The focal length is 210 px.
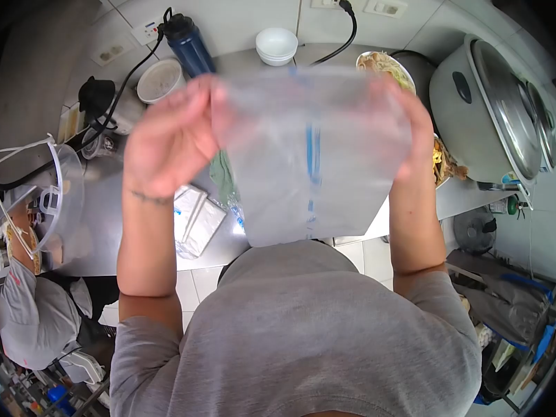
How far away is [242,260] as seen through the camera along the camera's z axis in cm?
36.1

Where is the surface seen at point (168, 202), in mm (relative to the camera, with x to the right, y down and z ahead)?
(-111, -7, 196)

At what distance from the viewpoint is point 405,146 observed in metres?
0.136

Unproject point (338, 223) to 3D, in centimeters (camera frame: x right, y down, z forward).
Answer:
(7.4, 1.9, 25.6)

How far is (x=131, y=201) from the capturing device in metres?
0.173

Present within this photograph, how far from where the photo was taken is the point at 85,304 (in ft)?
1.849

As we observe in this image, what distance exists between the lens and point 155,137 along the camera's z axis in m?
0.132

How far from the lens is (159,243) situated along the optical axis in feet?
0.700

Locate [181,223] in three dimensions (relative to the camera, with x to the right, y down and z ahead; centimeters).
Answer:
(-23.6, 3.6, 48.6)

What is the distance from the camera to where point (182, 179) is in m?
0.177

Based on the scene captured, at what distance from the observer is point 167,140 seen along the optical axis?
0.475 feet

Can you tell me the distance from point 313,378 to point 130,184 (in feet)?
0.765

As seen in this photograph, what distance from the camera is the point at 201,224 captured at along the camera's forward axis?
502mm
